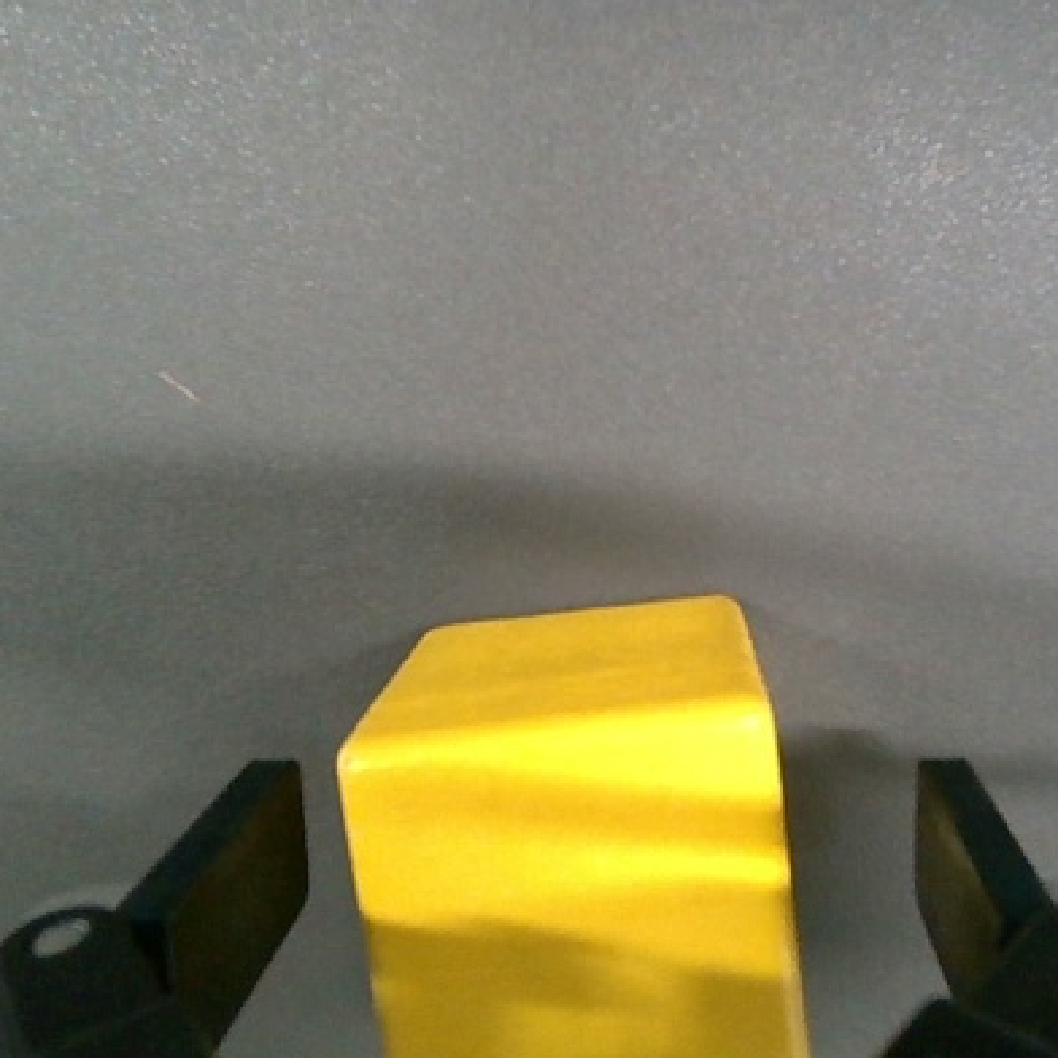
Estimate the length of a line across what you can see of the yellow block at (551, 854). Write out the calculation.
Physical size ≈ 4.8 cm
Endpoints: (358, 875), (784, 830)
Size in the image = √((784 - 358)² + (875 - 830)²) = 428 px
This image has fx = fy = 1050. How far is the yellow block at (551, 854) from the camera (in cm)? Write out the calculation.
Distance from the camera = focal length × physical size / size in the image = 1050 × 4.8 / 428 = 11.8 cm
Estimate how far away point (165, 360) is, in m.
0.162
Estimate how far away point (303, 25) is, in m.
0.158
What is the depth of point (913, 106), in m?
0.161
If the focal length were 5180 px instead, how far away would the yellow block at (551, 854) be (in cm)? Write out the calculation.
Distance from the camera = focal length × physical size / size in the image = 5180 × 4.8 / 428 = 58.1 cm
